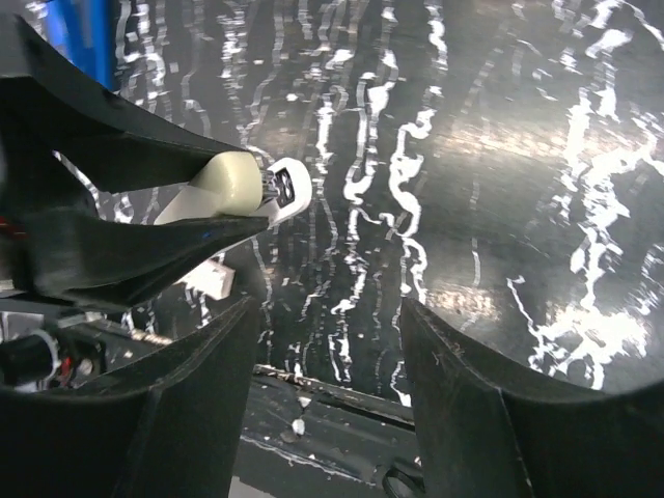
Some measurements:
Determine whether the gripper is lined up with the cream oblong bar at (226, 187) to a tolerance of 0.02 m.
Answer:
No
